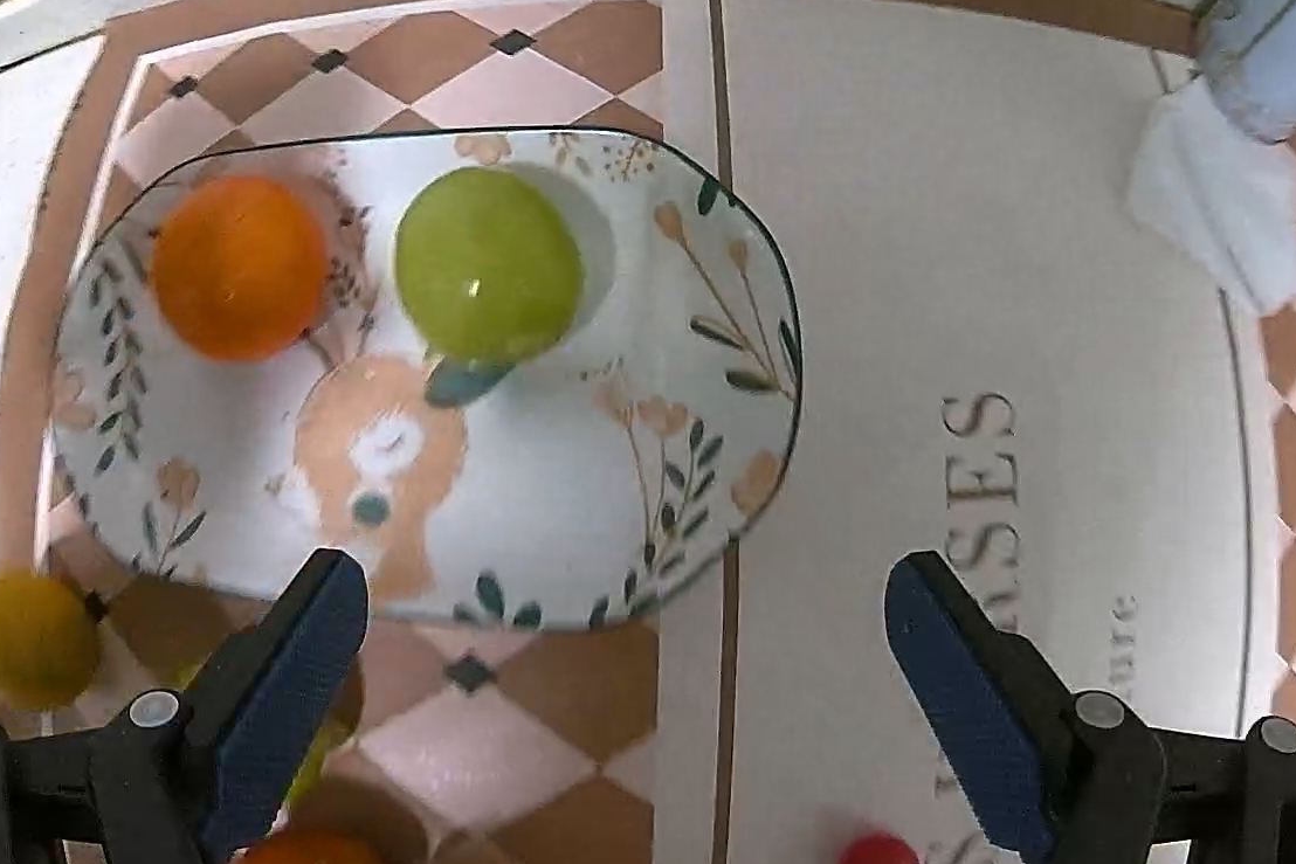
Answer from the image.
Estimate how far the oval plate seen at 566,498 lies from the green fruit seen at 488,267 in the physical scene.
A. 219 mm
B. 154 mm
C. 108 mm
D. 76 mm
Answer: D
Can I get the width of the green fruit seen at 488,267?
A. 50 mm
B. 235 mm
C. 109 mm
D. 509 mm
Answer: A
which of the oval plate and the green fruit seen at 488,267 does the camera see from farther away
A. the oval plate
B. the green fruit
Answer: A
